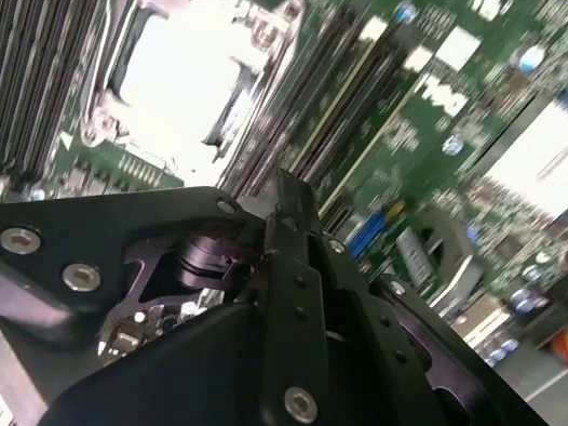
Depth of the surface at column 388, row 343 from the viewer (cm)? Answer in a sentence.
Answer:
The surface at column 388, row 343 appears at a camera distance of 9.0 cm.
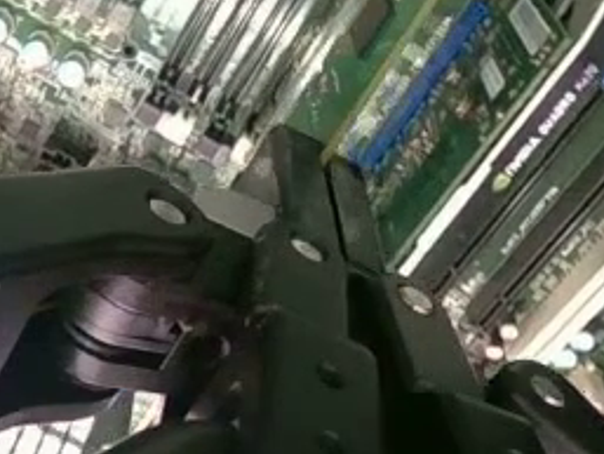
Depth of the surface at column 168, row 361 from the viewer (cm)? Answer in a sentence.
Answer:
The surface at column 168, row 361 appears at a camera distance of 11.6 cm.
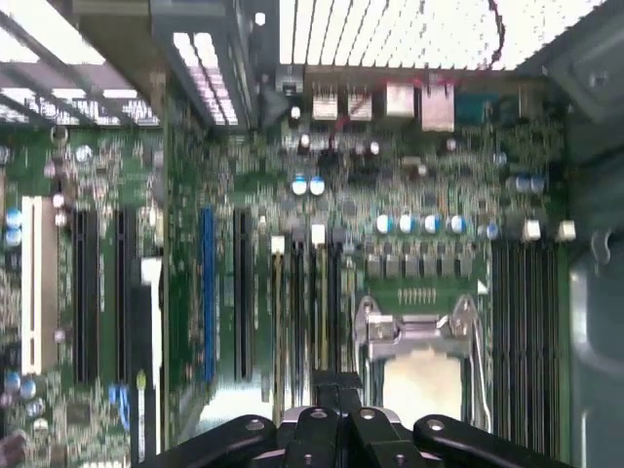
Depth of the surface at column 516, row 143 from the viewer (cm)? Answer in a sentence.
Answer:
The surface at column 516, row 143 appears at a camera distance of 22.1 cm.
